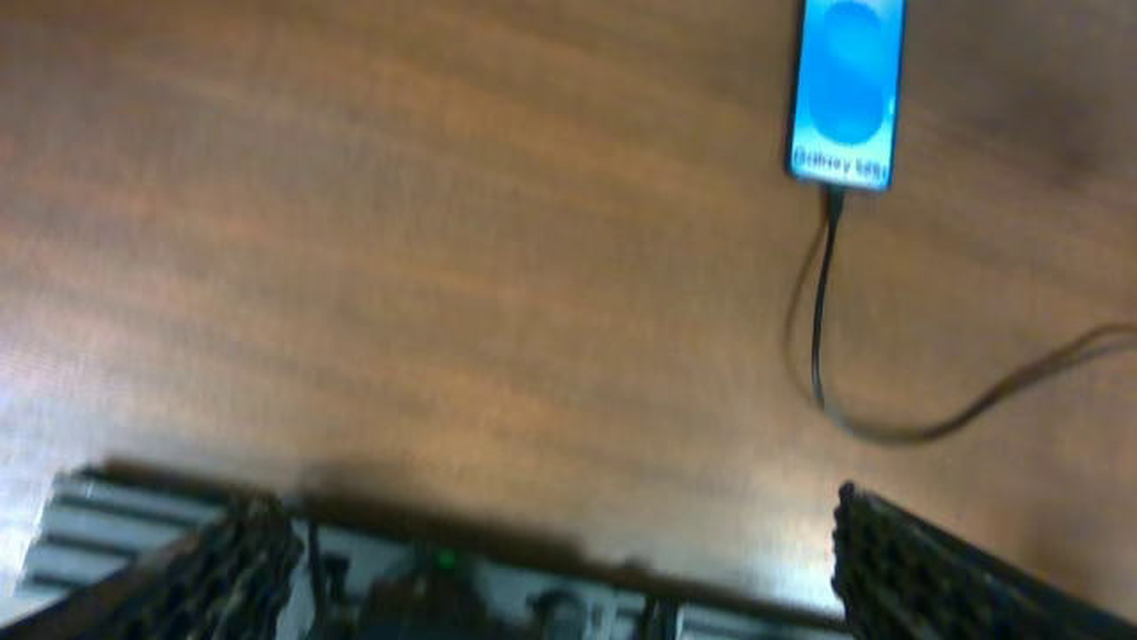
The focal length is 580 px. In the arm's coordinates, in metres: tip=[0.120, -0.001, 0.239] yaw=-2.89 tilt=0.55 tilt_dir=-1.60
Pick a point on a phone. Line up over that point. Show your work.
Phone: at (850, 52)
Going straight down, the gripper lands at: (499, 406)
Offset right in the image ≈ 0.232 m
Offset up in the image ≈ 0.236 m
Image right, in the arm's axes = (cos(yaw), sin(yaw)) = (cos(-2.89), sin(-2.89)) = (-0.969, -0.249)
Image up, in the arm's axes = (-sin(yaw), cos(yaw)) = (0.249, -0.969)
Move = offset right × image right + offset up × image up = 0.232 × (-0.969, -0.249) + 0.236 × (0.249, -0.969) = (-0.166, -0.286) m
Goal = tip + move = (0.120, -0.001) + (-0.166, -0.286) = (-0.046, -0.287) m
Length of the move = √((-0.166)² + (-0.286)²) = 0.331 m
Already lined up (within 0.02 m)? 0.331 ≥ 0.02, so no
